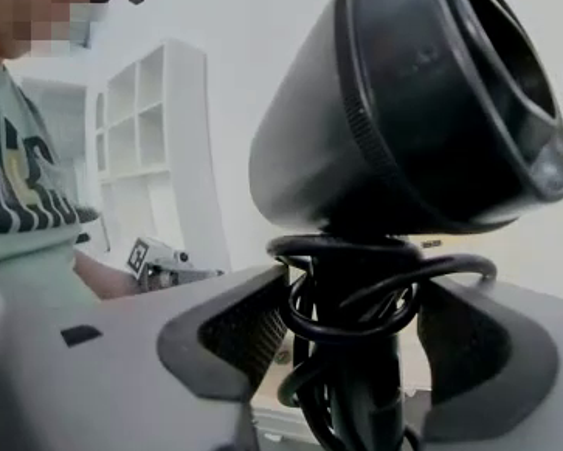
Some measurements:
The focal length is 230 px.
**Tell me the distance from the viewpoint to the spot at pixel (542,245). [centimeters] Roughly is fine. Reply in plain English.**
The depth is 59 cm.

**Tell me the distance from the viewpoint to the spot at pixel (515,6). [centimeters] Roughly is fine. Reply in plain English.**
It's about 34 cm away.

**70 cm: is the spot at pixel (189,76) farther than that from the camera?**
yes

**Is it the spot at pixel (179,59) or the spot at pixel (535,276) that's closer to the camera? Reply in plain English.**
Pretty sure it's the spot at pixel (535,276).

**Find the distance between the spot at pixel (155,20) and the camera. [centimeters] Roughly is fine. Reply in plain English.**
Around 122 cm.

**Guess how far the spot at pixel (227,118) is from the lens. [centimeters] Roughly is fine. Reply in plain English.**
The spot at pixel (227,118) sits about 107 cm away.

**Please compute the straight-line distance between the spot at pixel (179,59) and the spot at pixel (535,276). [centimeters] Roughly is fine. Reply in plain English.**
194 cm

